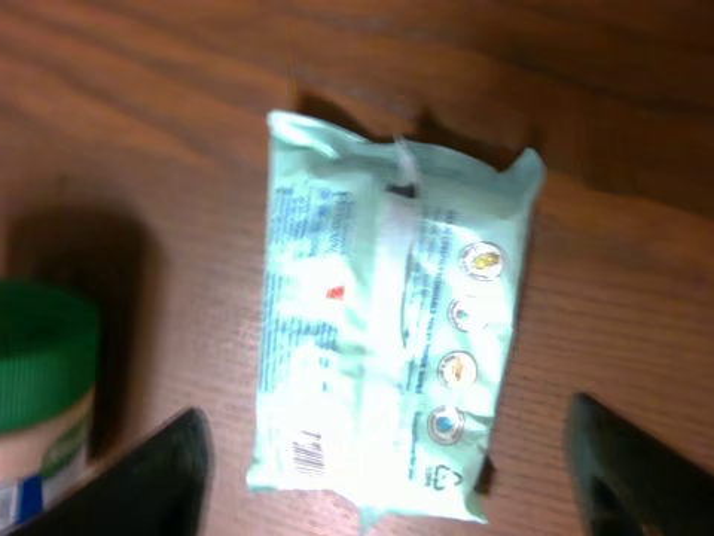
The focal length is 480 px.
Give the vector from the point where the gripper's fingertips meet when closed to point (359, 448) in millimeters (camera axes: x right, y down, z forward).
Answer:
(-3, 26, 65)

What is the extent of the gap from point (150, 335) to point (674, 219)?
0.185 m

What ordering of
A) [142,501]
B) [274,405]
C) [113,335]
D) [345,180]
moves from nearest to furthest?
[142,501], [345,180], [274,405], [113,335]

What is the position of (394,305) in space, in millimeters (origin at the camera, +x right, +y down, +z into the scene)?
(12, 11, 145)

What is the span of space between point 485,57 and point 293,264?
8.5 centimetres

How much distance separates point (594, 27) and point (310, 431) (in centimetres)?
15.1

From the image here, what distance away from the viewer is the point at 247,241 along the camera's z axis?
6.71 inches

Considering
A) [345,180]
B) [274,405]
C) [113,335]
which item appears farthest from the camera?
[113,335]

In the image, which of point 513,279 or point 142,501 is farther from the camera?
point 513,279

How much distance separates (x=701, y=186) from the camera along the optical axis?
0.138m

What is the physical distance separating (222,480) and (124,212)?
11.1 cm

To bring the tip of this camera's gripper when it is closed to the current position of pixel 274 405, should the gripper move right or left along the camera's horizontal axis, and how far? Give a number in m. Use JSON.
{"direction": "left", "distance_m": 0.031}

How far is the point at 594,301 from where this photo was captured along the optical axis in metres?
0.152

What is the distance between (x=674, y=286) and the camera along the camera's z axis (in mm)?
146

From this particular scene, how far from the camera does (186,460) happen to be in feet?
0.285

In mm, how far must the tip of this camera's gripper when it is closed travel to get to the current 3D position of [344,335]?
59

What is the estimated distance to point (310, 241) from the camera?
0.480 ft

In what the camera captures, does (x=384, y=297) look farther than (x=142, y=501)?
Yes

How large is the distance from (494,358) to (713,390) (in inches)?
2.90

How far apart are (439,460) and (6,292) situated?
15.7cm

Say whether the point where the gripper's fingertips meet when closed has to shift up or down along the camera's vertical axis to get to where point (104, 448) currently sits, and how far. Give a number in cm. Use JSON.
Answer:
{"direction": "down", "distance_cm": 4.1}

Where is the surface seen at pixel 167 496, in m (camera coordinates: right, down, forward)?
(-0.031, 0.037, 0.080)

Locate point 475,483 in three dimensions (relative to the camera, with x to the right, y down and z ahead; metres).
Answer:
(0.041, 0.074, 0.165)

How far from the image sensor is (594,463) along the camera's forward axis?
0.271 ft

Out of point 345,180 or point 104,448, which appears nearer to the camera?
point 345,180

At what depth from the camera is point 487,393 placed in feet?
0.502

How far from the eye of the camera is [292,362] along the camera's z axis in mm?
153
